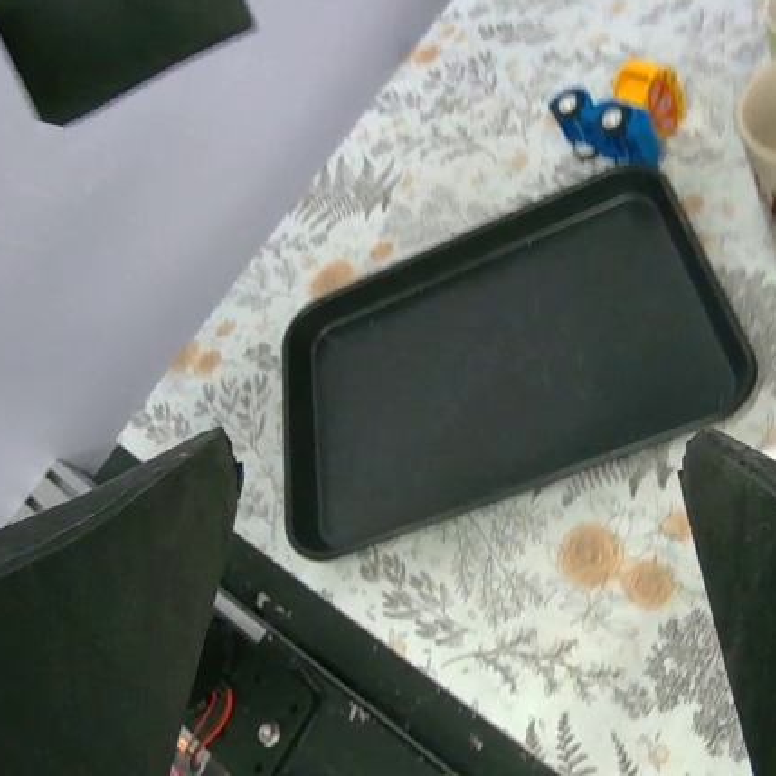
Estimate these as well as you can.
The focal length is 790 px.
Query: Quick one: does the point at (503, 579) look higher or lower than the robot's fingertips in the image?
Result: lower
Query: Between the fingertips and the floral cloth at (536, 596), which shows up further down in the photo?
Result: the floral cloth at (536, 596)
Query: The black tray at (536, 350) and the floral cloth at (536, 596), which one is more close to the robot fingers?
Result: the floral cloth
